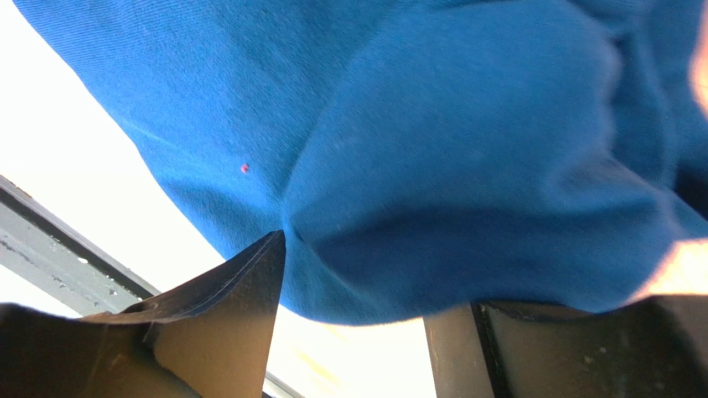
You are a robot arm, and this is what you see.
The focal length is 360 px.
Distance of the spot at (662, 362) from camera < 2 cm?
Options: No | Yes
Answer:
No
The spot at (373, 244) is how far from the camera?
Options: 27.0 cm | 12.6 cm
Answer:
12.6 cm
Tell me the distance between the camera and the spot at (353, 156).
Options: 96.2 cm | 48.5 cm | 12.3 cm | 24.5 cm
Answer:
12.3 cm
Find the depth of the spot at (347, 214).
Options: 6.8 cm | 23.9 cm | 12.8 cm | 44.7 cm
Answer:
12.8 cm
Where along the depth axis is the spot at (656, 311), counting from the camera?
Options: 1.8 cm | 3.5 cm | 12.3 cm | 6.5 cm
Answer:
3.5 cm
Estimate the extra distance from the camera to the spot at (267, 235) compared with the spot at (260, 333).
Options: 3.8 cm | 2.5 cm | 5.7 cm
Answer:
2.5 cm
